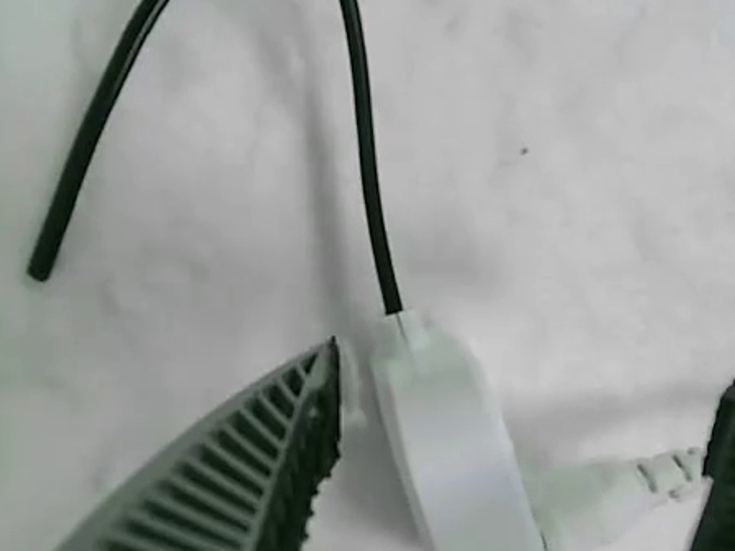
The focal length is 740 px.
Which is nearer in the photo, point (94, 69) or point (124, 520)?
point (124, 520)

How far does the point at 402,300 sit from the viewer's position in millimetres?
164

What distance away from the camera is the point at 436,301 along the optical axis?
0.165m

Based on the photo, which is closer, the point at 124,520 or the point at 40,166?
the point at 124,520

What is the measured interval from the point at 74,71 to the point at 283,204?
5.1 cm

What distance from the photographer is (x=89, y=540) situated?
8.7 centimetres

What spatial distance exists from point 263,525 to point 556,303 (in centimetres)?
9.7

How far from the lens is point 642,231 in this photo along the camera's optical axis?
0.554ft

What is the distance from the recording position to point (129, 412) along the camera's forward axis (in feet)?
0.522

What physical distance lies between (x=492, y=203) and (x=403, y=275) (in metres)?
0.026

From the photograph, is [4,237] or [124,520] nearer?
[124,520]

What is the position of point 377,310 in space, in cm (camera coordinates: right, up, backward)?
(0.2, -0.8, -16.4)

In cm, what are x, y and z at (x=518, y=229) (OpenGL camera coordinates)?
(3.4, 1.0, -16.6)

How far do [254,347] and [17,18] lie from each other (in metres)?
0.083

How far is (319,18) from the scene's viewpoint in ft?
0.518

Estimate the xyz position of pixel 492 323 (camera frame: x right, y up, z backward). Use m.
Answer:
(0.028, -0.011, -0.167)

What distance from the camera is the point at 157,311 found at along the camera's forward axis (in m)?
0.158

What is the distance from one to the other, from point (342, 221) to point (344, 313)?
0.066 feet

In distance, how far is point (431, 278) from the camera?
0.165 m

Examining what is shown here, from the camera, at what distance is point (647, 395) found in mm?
172
